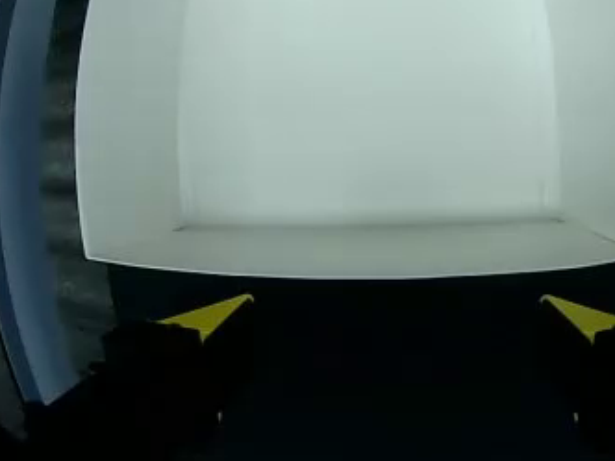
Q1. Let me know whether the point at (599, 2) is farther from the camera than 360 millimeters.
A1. nope

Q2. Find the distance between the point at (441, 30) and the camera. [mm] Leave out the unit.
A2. 300

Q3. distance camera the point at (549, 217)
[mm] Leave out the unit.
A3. 308

